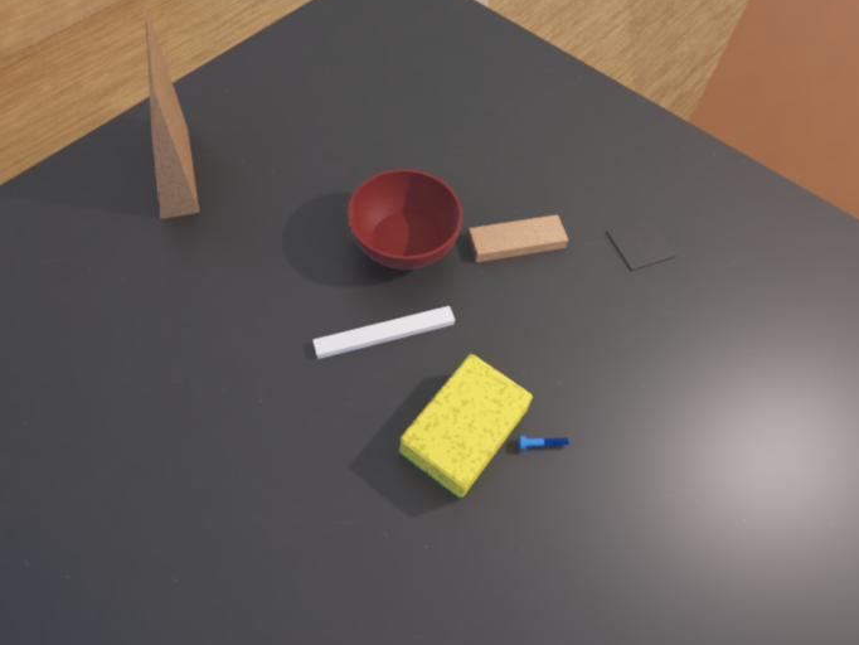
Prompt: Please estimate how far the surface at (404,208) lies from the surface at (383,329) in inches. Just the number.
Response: 5.2

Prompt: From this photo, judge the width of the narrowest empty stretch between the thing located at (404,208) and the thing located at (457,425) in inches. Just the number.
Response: 3.7

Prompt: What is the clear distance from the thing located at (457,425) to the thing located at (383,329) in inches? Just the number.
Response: 1.9

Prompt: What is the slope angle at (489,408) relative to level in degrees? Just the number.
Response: 0

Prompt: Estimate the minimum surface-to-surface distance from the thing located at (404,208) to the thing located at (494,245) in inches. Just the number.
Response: 0.7

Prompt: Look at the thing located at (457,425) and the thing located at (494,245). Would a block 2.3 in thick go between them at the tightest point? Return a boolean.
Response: true

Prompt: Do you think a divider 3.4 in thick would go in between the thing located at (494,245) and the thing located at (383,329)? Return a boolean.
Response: false

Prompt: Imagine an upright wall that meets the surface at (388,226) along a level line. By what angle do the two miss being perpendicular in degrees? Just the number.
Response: 0

